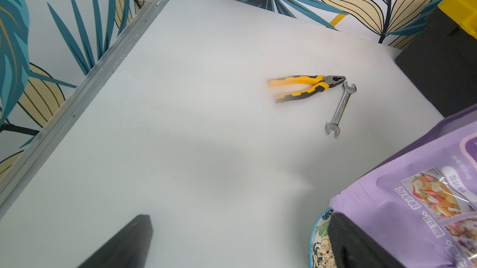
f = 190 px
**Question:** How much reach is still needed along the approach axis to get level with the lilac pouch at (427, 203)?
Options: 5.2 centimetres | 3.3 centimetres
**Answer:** 5.2 centimetres

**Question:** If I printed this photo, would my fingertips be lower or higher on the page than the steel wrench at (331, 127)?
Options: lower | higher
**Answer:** lower

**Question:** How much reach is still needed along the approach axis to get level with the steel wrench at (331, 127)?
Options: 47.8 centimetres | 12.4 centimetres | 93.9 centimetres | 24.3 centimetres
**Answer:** 24.3 centimetres

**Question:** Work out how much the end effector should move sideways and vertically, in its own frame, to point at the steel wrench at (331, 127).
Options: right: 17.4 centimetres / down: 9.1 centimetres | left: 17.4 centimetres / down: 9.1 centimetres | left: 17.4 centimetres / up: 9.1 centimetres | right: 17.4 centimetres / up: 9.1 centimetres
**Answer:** right: 17.4 centimetres / down: 9.1 centimetres

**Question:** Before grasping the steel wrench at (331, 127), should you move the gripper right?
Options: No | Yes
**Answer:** Yes

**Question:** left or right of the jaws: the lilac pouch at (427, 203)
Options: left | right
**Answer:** right

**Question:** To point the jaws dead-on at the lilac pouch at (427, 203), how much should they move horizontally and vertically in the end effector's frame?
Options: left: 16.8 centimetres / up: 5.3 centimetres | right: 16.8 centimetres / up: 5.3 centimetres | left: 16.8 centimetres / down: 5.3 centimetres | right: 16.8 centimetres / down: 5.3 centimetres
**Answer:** right: 16.8 centimetres / down: 5.3 centimetres

